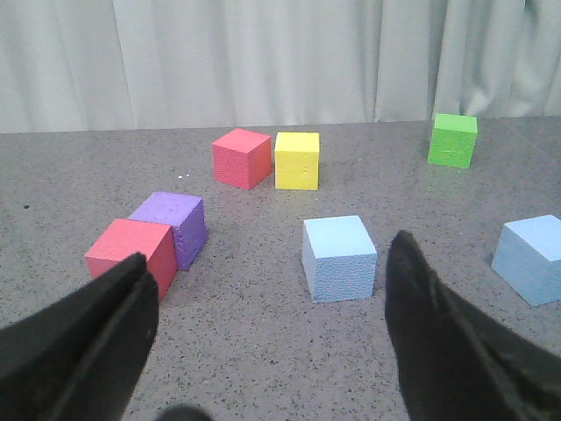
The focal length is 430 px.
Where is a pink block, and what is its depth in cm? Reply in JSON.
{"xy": [242, 153], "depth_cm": 57.7}
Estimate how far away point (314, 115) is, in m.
0.800
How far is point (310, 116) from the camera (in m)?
0.801
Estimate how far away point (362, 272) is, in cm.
41.0
